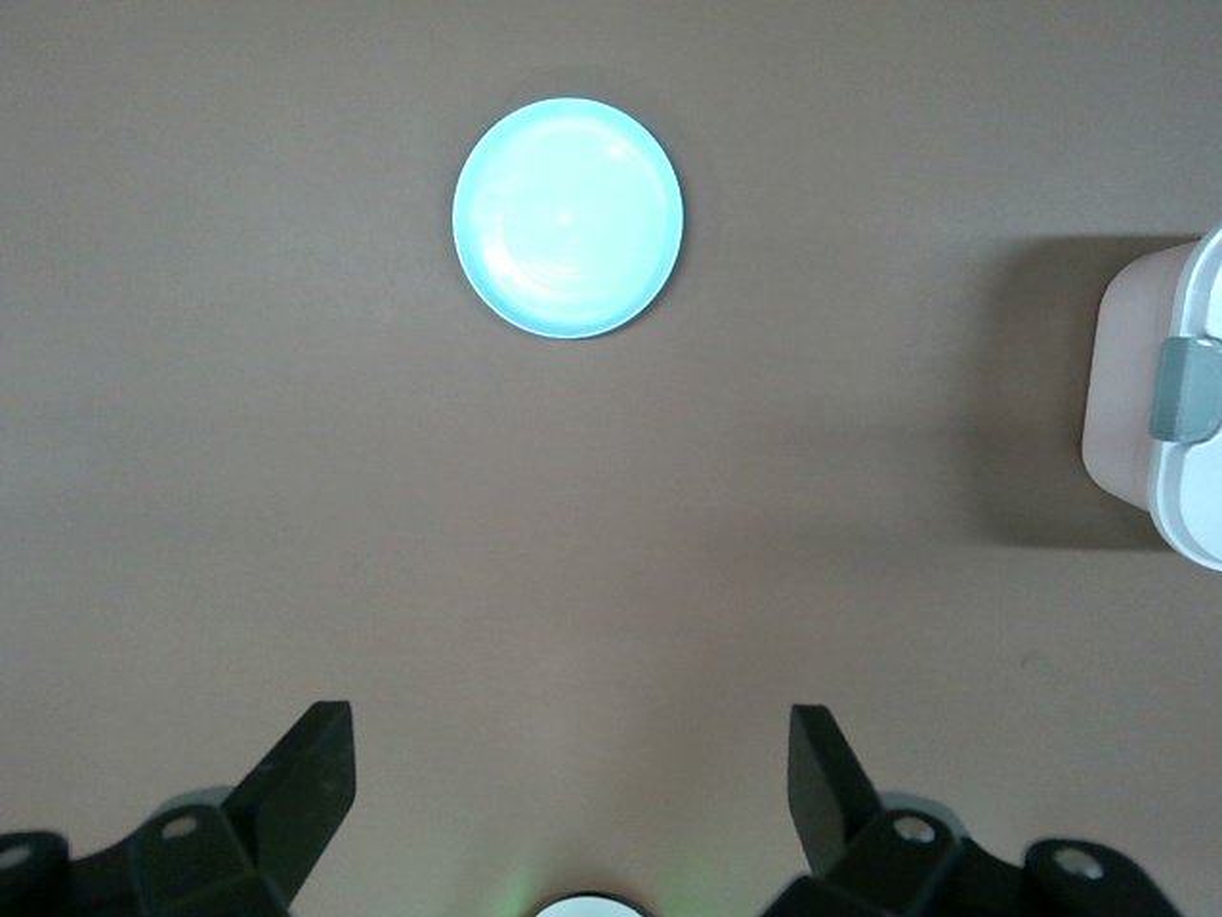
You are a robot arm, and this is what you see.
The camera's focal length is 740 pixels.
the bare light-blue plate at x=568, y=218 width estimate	0.187 m
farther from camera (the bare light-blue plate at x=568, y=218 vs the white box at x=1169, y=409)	the bare light-blue plate
